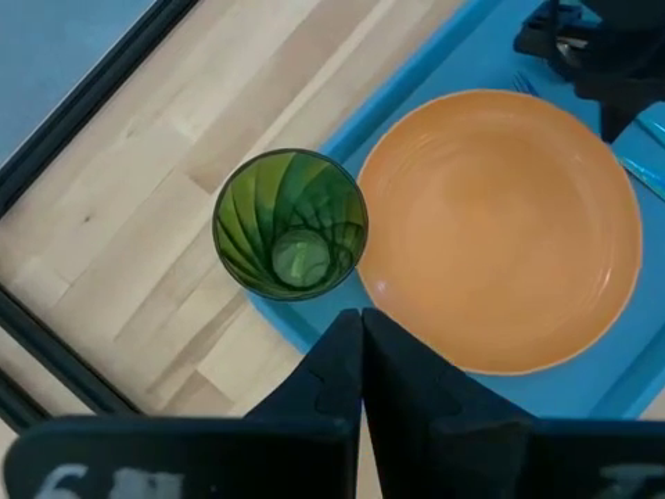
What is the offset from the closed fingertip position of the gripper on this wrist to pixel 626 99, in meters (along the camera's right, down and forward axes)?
(0.197, -0.124, 0.206)

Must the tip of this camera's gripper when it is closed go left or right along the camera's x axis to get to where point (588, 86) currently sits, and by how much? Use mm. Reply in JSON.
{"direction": "right", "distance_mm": 170}

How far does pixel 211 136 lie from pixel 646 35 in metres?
0.348

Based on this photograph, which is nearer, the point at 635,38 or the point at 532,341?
the point at 635,38

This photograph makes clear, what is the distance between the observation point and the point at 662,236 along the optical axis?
1.399 ft

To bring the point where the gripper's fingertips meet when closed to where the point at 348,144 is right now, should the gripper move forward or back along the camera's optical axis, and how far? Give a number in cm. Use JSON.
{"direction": "forward", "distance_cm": 31.3}

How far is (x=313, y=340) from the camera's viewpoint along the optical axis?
0.403 metres

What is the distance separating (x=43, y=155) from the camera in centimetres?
42.2

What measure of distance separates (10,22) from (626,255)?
1.795m

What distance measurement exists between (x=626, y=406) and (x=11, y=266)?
1.857 ft

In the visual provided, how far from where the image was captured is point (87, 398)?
37.6 cm

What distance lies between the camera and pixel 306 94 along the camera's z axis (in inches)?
17.56

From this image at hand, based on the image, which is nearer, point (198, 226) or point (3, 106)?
point (198, 226)

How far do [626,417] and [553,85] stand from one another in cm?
31.1

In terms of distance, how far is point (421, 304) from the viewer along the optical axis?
39.5 centimetres

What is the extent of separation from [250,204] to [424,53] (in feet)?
0.832

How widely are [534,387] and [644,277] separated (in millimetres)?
146

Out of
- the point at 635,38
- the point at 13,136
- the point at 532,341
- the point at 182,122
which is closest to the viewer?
the point at 635,38

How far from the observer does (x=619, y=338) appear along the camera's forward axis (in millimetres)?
410

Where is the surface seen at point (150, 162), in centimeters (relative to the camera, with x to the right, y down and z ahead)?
(-17.8, -8.4, 43.0)

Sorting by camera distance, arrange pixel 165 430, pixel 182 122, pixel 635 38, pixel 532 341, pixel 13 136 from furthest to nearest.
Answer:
pixel 13 136 > pixel 182 122 > pixel 532 341 > pixel 635 38 > pixel 165 430

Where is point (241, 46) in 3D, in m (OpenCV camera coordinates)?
(-0.093, -0.207, 0.453)

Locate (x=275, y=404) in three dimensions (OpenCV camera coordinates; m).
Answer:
(-0.008, 0.022, 0.062)

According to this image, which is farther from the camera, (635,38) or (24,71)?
(24,71)

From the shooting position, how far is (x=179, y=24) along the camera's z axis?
0.456m

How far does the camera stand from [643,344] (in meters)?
0.408

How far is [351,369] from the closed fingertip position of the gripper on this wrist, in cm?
3.7
